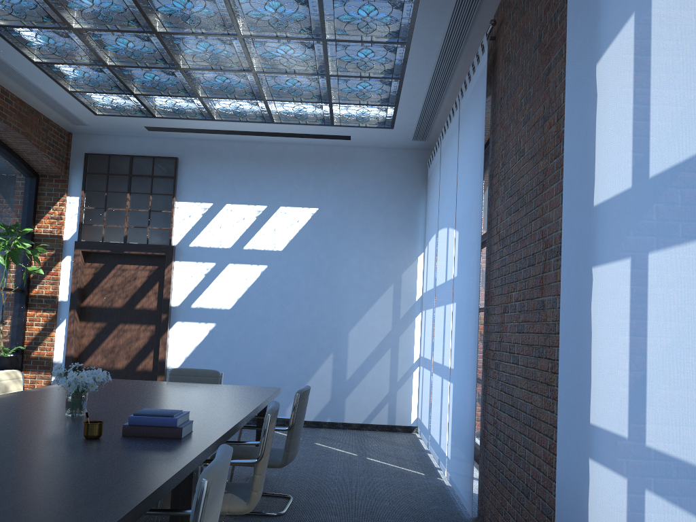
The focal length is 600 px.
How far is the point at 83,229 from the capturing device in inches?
336

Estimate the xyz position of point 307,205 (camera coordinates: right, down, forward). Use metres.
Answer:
(-0.58, -1.13, 8.57)

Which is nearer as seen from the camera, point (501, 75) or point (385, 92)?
point (501, 75)

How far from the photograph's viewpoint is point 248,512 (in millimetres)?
3321

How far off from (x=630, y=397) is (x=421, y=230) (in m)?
6.59

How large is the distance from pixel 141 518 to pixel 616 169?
3.75 meters

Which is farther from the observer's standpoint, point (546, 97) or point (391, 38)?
point (391, 38)

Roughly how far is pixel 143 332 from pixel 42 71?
11.8ft

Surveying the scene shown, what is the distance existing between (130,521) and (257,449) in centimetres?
300

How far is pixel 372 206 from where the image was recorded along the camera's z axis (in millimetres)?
8562

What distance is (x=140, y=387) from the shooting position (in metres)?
5.09

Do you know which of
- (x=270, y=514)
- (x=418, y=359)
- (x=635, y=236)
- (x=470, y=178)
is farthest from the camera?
(x=418, y=359)

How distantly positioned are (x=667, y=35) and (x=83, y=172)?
822cm

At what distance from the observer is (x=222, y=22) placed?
5274 millimetres

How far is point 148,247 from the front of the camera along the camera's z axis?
8.46m

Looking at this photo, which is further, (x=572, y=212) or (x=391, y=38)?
(x=391, y=38)

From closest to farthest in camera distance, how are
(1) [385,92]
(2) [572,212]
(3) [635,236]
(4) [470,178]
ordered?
(3) [635,236] < (2) [572,212] < (4) [470,178] < (1) [385,92]

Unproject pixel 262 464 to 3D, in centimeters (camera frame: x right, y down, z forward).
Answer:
(-48, 100, 334)

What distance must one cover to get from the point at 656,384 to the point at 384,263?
667 cm

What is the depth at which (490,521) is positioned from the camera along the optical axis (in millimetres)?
4219

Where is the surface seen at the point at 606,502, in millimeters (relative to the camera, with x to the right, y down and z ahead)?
(939, 790, 2187)

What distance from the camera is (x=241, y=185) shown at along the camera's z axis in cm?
860

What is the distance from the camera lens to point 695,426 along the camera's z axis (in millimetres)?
1649
